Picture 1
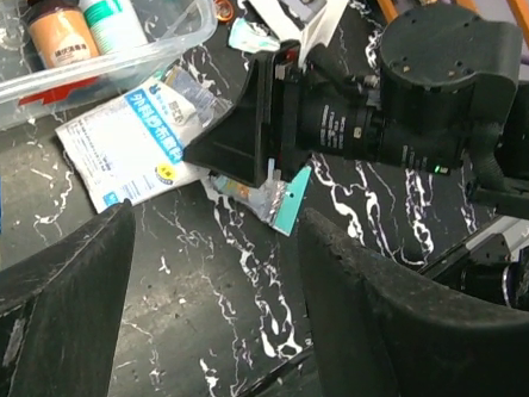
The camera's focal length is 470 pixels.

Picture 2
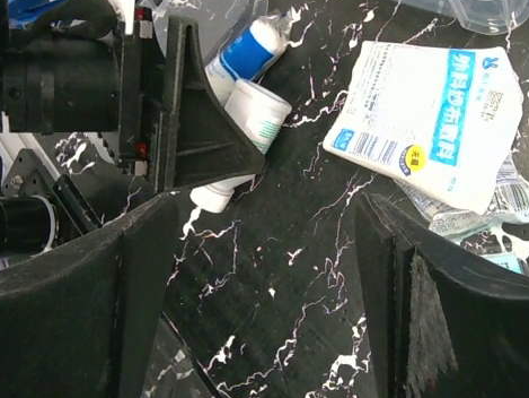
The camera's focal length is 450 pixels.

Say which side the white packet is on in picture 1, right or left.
left
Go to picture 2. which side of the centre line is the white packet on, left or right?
right
